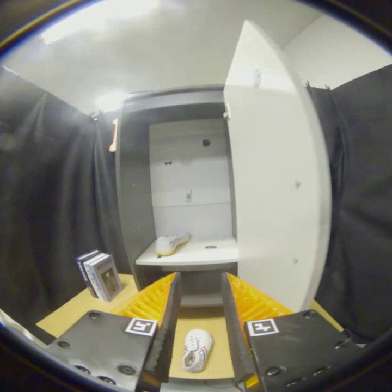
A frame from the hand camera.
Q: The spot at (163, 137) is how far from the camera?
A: 63.1 centimeters
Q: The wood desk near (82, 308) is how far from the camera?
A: 31.4 centimeters
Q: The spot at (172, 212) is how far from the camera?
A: 63.0 centimeters
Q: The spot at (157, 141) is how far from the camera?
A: 63.3 centimeters
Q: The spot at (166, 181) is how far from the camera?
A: 63.5 centimeters
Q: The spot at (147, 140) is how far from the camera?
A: 62.1 centimeters
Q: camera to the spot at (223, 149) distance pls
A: 61.8 centimeters
